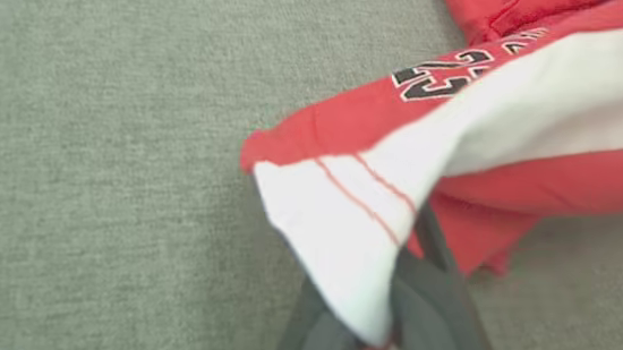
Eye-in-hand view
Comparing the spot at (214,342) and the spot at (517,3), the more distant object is the spot at (517,3).
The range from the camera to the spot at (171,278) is 145 mm.
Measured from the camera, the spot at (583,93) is 129 mm away.
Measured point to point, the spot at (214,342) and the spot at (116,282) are 29 mm apart.
